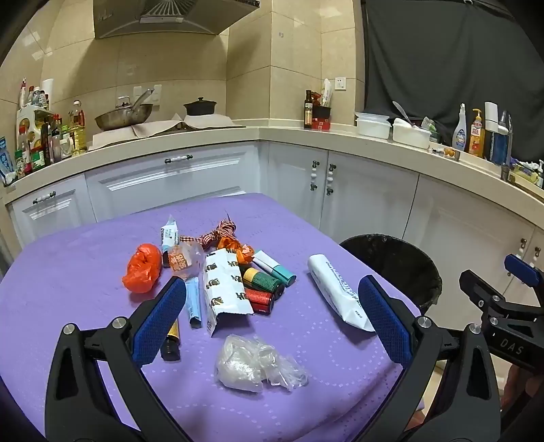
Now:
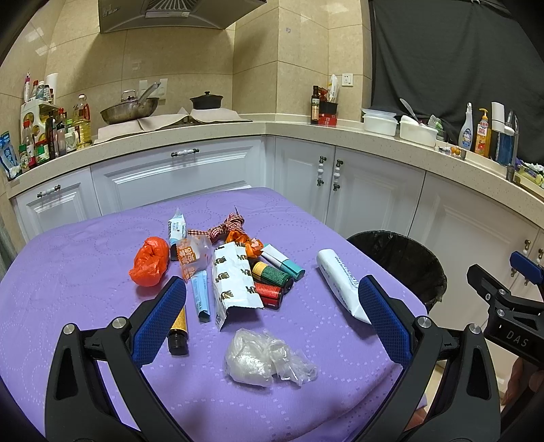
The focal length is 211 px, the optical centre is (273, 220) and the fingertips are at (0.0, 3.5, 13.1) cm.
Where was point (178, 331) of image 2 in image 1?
[170, 337]
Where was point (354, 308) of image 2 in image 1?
[345, 313]
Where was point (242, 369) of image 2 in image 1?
[231, 374]
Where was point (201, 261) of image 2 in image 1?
[193, 267]
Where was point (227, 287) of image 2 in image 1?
[218, 294]
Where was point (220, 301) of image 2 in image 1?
[211, 307]
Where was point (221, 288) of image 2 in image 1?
[211, 295]
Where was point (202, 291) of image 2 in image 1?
[194, 297]
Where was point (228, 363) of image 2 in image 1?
[219, 369]
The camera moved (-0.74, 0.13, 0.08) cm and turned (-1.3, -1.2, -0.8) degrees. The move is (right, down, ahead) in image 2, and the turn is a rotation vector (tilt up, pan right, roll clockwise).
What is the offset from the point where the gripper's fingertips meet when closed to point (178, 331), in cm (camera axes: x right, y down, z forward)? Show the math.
In image 1: (170, 337)
Lens distortion: too large to triangulate
Estimated depth ≈ 17.3 cm
Right of the camera ≈ -9.5 cm
Down from the camera ≈ 11.2 cm
From the fingertips = (right, down, depth) - fingertips = (-9.5, 11.2, 17.3) - (0.0, 3.5, 13.1) = (-9.5, 7.7, 4.2) cm
Is that point where the fingertips would close? no
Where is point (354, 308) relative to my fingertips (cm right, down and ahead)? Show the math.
In image 1: (345, 313)
Lens distortion: too large to triangulate
Estimated depth ≈ 20.3 cm
Right of the camera ≈ 8.8 cm
Down from the camera ≈ 9.6 cm
From the fingertips = (right, down, depth) - fingertips = (8.8, 9.6, 20.3) - (0.0, 3.5, 13.1) = (8.8, 6.1, 7.2) cm
Is that point where the fingertips would close? no
